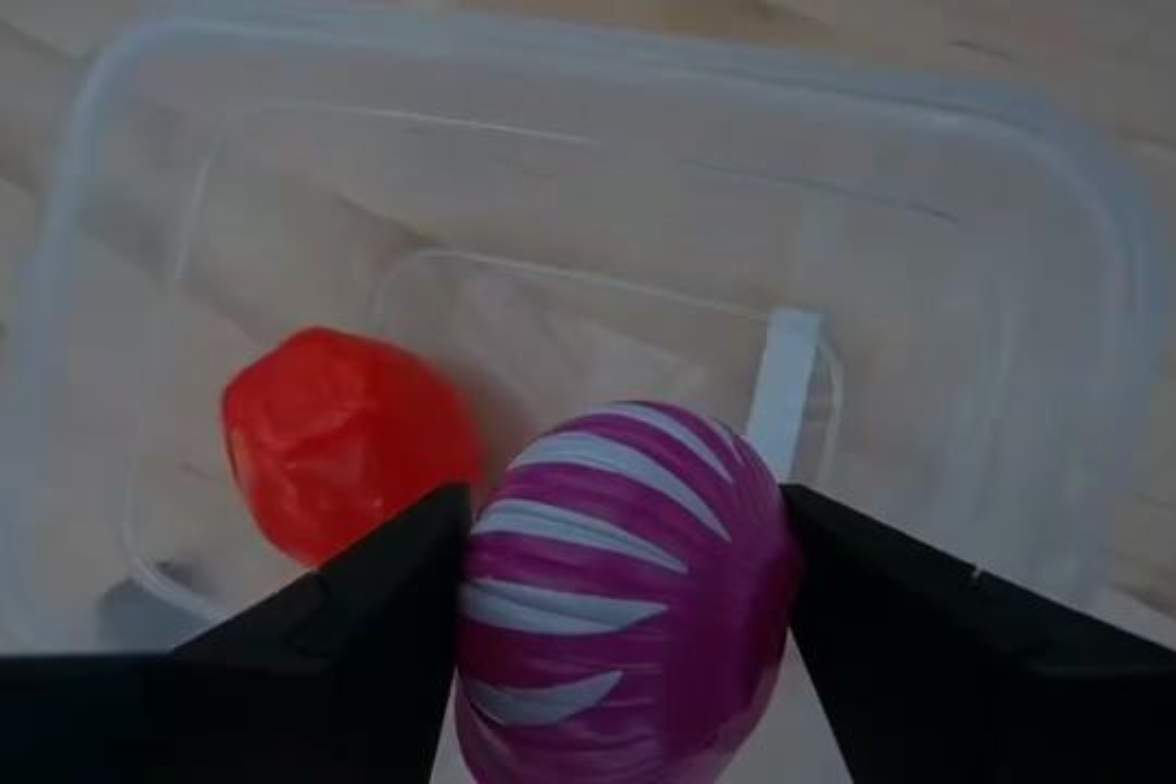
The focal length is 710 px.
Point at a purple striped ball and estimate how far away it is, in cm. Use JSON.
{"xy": [632, 558], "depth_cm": 8.4}
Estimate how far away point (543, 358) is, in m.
0.19
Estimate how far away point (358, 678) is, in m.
0.06
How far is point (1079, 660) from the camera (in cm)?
5.5
